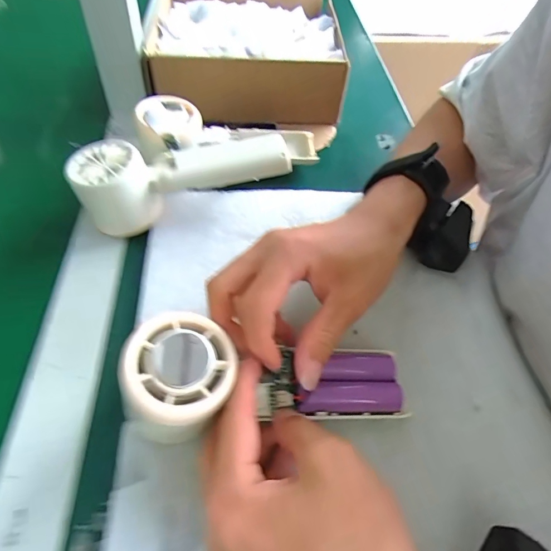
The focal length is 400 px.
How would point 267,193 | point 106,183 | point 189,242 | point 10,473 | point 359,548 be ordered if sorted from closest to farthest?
point 359,548 → point 10,473 → point 106,183 → point 189,242 → point 267,193

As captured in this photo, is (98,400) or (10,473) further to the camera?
(98,400)

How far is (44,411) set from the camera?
25.3 cm

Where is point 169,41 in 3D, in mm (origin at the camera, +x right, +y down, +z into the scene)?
(-110, -243, 412)

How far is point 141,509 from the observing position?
8.55 inches

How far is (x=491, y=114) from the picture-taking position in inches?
11.47

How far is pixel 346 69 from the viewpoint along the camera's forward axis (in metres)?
0.399

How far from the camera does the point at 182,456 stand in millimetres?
233

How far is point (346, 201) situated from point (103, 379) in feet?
0.797

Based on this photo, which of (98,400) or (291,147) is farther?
(291,147)

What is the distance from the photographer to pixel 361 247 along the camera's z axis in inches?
9.32

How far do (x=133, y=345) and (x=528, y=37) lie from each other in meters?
0.296

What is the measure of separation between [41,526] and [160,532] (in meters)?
0.064

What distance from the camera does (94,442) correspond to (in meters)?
0.248

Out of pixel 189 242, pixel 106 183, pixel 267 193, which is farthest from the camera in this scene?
pixel 267 193

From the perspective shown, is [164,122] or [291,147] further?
[291,147]

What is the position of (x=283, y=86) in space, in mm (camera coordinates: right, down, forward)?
(8, -192, 402)

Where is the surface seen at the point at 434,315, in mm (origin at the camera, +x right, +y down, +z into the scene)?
(117, 29, 296)

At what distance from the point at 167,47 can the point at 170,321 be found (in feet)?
1.086

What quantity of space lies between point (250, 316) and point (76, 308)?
147 millimetres

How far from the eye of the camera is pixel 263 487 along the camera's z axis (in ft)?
0.559

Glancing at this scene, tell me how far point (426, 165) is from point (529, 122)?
0.069m

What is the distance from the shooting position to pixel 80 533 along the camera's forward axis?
8.56 inches
